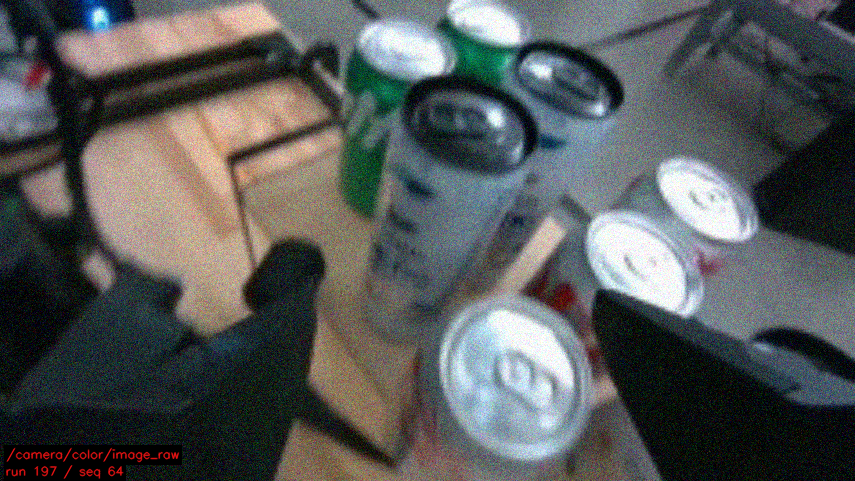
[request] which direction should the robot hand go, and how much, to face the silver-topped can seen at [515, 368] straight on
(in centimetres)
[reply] right 2.0 centimeters, down 3.8 centimeters
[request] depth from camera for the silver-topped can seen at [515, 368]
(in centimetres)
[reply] 14.8 centimeters
